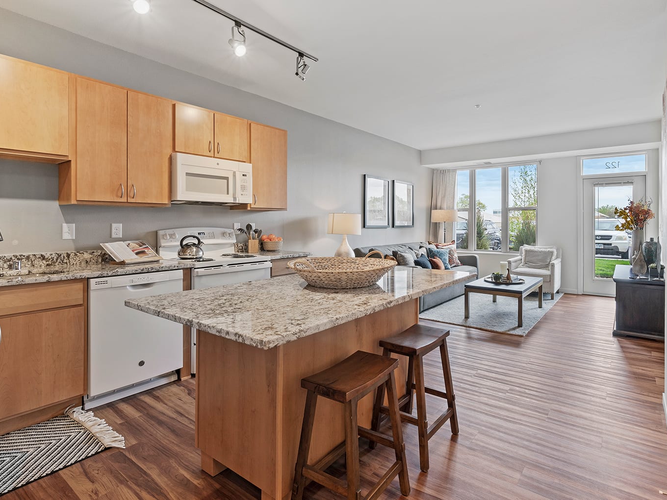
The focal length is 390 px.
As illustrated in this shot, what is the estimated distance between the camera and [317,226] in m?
5.06

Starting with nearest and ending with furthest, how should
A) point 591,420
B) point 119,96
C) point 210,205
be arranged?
1. point 591,420
2. point 119,96
3. point 210,205

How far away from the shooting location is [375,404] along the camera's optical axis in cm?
212

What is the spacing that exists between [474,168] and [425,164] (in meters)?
0.98

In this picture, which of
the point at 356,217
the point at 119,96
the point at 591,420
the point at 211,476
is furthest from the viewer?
the point at 356,217

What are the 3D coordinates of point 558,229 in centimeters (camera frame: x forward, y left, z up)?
(659, -385, 35)

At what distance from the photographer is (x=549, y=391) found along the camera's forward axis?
274cm

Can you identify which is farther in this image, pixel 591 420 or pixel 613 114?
pixel 613 114

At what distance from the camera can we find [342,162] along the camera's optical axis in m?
5.46

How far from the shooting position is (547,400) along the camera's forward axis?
8.56ft

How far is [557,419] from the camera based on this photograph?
2355mm

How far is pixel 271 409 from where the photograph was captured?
152cm

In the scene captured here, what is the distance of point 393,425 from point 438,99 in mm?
3768

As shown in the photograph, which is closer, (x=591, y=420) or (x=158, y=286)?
(x=591, y=420)

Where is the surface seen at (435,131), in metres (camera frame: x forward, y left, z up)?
(5.84, -1.54, 1.79)

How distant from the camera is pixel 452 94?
13.7ft

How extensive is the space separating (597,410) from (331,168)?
3916 millimetres

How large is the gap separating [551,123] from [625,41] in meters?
2.45

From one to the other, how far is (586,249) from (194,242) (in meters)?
6.16

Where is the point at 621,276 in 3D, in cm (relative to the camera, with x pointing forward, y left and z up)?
(421, -317, -29)

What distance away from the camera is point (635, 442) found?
2.09m

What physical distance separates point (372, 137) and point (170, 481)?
5266mm

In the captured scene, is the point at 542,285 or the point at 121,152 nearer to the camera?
the point at 121,152
